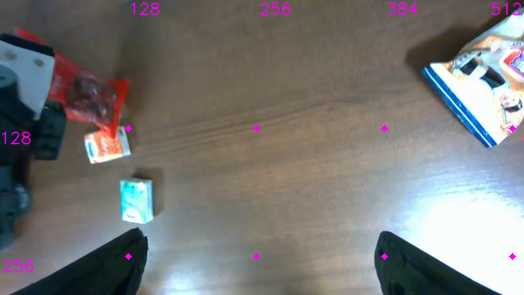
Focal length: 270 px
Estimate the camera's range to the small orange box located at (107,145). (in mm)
467 millimeters
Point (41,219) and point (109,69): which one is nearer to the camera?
Point (109,69)
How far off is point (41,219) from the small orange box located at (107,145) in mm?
266 millimeters
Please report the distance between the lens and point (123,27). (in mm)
467 millimeters
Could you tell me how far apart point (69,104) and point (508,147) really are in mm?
593 millimeters
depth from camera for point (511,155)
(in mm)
343 millimeters
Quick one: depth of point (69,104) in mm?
368 millimeters
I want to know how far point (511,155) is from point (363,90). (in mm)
206 millimeters
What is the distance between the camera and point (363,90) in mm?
379 millimeters
